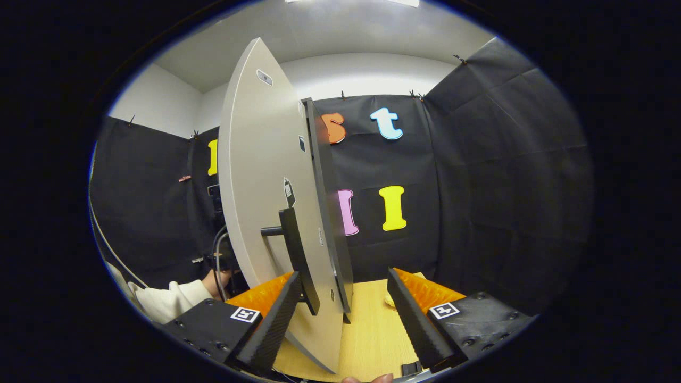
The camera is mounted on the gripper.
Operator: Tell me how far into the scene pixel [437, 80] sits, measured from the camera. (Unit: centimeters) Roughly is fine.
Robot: It's 89 centimeters away.
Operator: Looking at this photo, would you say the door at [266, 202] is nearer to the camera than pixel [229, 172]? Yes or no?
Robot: No.
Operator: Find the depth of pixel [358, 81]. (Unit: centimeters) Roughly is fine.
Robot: Roughly 92 centimeters from the viewpoint.
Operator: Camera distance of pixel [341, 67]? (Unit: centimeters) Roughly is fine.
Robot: Somewhere near 95 centimeters.
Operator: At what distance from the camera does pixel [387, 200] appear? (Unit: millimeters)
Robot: About 877 millimeters.
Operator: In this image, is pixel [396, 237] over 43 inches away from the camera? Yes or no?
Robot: No.
